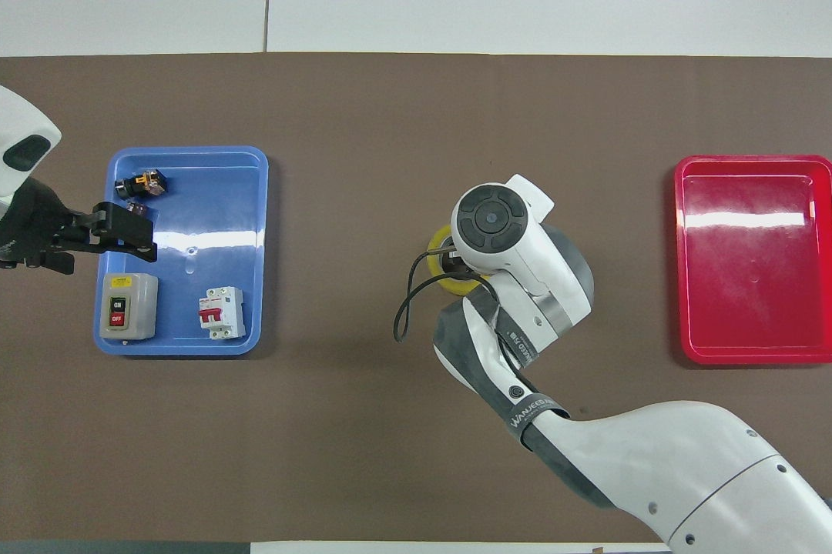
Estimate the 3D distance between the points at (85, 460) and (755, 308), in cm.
107.9
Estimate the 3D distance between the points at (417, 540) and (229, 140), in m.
0.71
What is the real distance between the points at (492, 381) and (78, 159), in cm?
84.1
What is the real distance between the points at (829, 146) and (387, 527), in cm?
94.7
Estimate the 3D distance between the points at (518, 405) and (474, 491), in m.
0.41
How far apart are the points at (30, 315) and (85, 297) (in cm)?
9.4
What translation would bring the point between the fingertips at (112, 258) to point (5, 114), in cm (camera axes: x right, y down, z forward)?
4.3, -10.2, -17.3
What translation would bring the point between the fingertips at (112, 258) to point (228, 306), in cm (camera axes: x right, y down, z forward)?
1.5, 6.4, 22.7
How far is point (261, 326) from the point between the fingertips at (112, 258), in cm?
27.5
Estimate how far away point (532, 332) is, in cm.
52.2
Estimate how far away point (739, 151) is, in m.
0.88
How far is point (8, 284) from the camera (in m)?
0.85
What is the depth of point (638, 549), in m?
0.81
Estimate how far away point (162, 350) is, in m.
0.82
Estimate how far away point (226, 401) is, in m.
0.83
